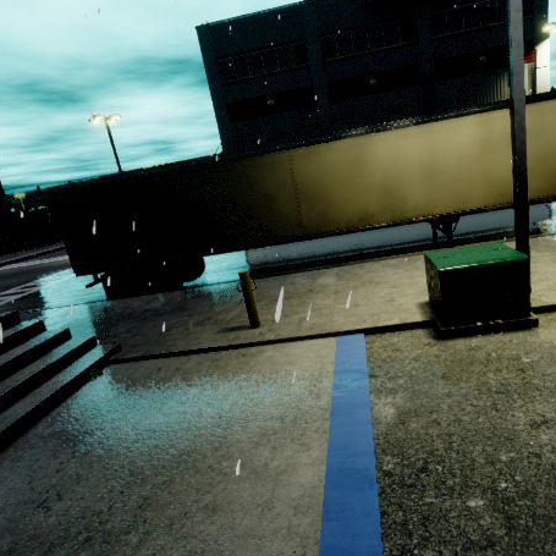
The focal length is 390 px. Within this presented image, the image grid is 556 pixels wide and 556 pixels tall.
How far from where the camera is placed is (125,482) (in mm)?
4445

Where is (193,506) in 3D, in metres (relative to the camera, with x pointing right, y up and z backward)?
(-0.79, -2.20, -3.85)

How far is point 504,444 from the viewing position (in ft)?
12.1

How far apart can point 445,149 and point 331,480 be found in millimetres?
9505

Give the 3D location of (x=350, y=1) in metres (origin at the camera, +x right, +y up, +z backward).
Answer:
(5.31, 19.91, -27.97)

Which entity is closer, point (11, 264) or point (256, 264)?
point (256, 264)

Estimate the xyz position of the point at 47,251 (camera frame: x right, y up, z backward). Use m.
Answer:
(-24.03, 2.81, -43.85)

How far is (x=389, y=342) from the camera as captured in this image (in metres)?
6.41

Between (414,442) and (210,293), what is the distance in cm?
838

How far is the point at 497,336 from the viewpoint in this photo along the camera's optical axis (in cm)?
581

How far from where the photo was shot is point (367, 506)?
335 cm

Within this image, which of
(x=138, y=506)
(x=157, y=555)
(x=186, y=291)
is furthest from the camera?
(x=186, y=291)

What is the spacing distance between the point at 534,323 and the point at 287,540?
4954 mm

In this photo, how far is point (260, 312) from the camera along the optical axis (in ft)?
29.4

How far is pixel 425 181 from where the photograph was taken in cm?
1064

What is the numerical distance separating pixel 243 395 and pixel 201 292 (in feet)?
21.7

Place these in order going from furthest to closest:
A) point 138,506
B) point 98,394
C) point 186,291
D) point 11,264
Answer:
point 11,264, point 186,291, point 98,394, point 138,506

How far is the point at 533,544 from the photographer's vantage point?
8.90ft

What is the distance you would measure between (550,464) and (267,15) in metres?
33.6

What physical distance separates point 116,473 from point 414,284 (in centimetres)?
673

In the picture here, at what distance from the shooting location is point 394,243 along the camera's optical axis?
14.7 metres

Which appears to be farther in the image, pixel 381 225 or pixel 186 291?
pixel 186 291

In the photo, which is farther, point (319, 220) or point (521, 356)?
point (319, 220)
